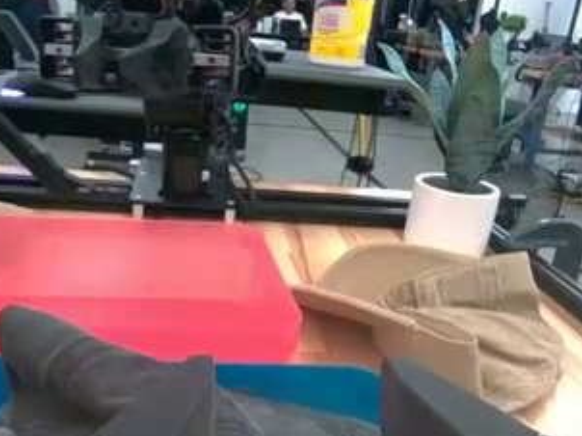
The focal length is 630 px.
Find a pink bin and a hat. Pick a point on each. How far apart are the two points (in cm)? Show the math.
Pink bin: pixel (168, 284), depth ~ 54.2 cm
Hat: pixel (392, 288), depth ~ 54.9 cm
Difference across the image ~ 19.6 cm
Depth difference = 54.9 - 54.2 = 0.7 cm
Total distance = sqrt(difference across the image**2 + depth difference**2) = sqrt(19.6**2 + 0.7**2) = 19.6 cm
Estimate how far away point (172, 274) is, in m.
0.538
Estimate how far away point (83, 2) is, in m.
0.547
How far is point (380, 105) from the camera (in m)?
1.068
